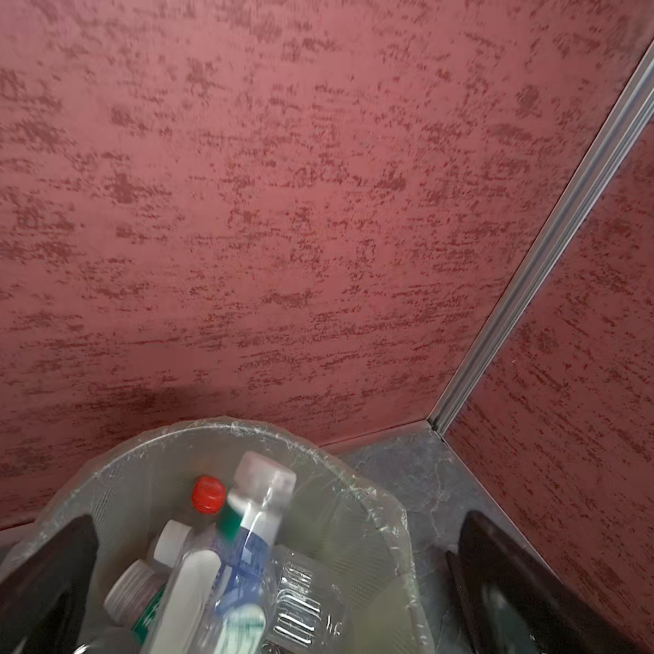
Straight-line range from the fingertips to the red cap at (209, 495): 10 in.
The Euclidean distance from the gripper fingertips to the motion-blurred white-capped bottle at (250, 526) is 10 in.
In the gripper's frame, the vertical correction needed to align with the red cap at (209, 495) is 7 in down.
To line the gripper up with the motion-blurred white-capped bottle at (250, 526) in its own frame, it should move 1 in left and 8 in down.
